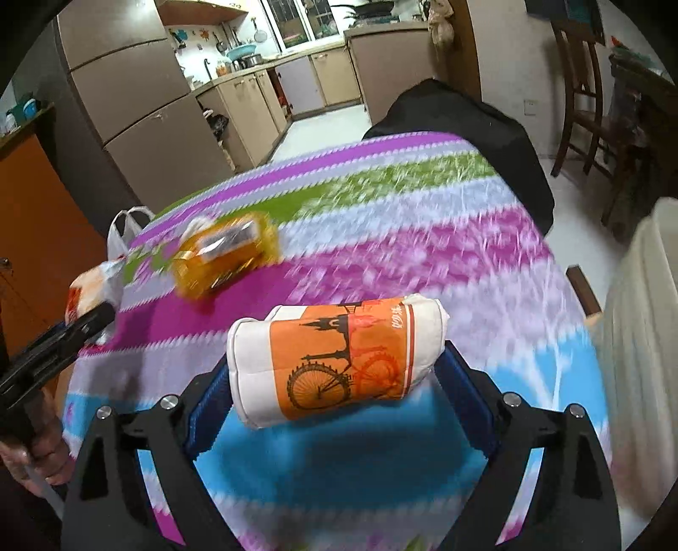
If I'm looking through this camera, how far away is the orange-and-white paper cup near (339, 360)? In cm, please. 9.4 centimetres
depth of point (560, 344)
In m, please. 0.107 metres
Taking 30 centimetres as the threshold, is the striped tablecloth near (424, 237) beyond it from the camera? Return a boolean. False
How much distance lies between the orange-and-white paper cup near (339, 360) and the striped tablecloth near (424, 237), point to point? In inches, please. 5.1 inches
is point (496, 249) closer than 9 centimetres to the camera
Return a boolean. False
